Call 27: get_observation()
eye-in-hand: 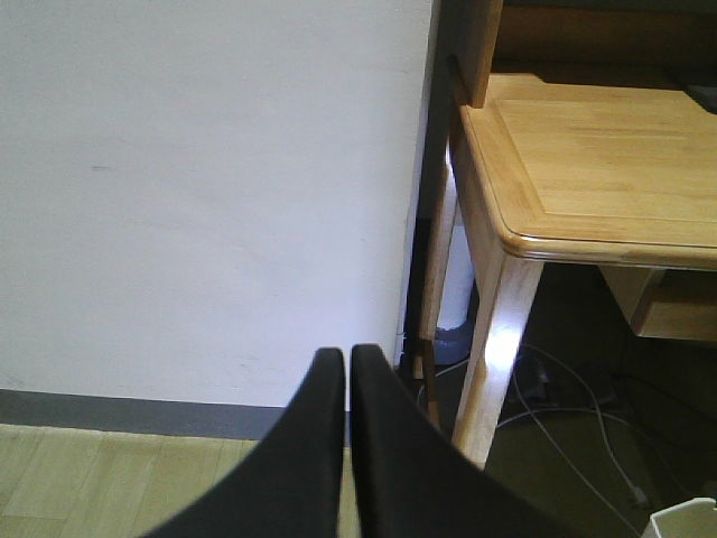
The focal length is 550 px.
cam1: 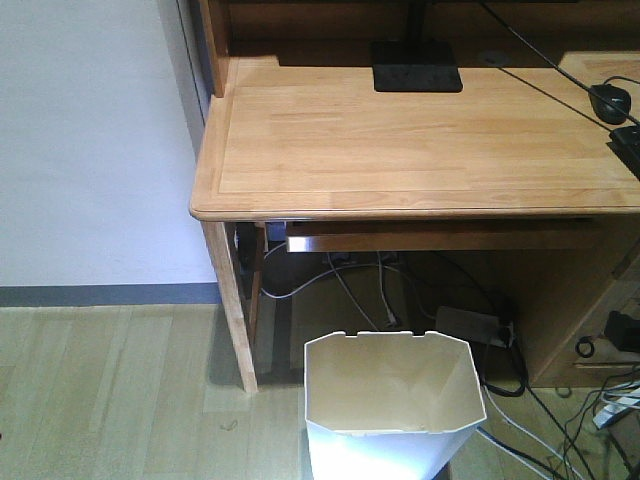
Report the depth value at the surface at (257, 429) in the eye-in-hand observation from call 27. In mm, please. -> Roughly 1138 mm.
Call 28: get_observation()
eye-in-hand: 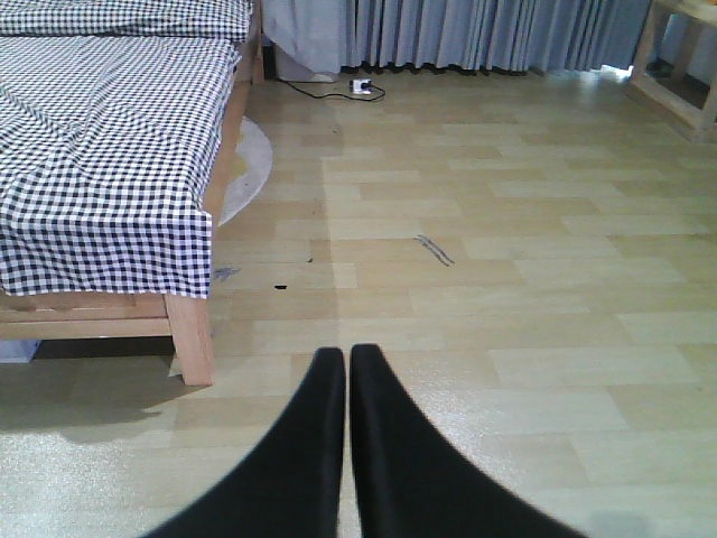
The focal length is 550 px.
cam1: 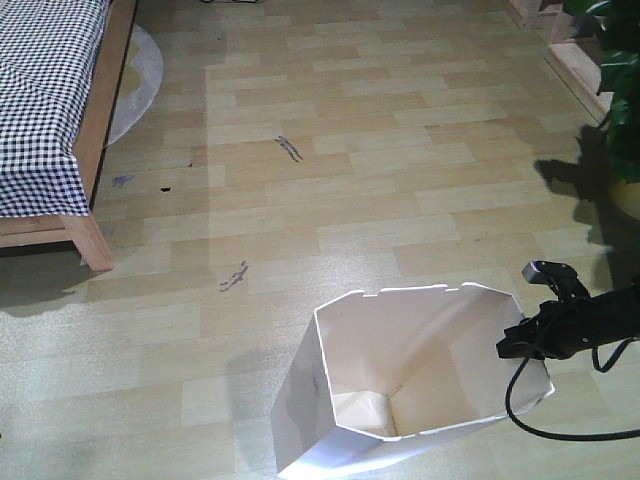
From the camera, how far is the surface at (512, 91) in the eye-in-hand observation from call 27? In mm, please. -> The depth is 777 mm.
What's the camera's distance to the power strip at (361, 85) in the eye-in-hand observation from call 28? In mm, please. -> Looks like 2955 mm.
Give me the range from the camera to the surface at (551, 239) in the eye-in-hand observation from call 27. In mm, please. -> Somewhere near 483 mm.
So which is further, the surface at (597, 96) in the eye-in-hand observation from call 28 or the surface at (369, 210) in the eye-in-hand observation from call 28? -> I'd go with the surface at (597, 96) in the eye-in-hand observation from call 28.
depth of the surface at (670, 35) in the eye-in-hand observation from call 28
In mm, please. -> Depth: 3093 mm.
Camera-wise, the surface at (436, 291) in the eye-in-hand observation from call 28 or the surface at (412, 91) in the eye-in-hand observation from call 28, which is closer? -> The surface at (436, 291) in the eye-in-hand observation from call 28, I think.
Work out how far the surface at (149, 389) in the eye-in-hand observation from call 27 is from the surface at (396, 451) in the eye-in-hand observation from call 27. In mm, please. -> Roughly 1112 mm.
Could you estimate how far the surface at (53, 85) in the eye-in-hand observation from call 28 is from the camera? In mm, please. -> Close to 1448 mm.
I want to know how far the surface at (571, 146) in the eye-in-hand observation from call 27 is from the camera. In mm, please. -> Close to 632 mm.
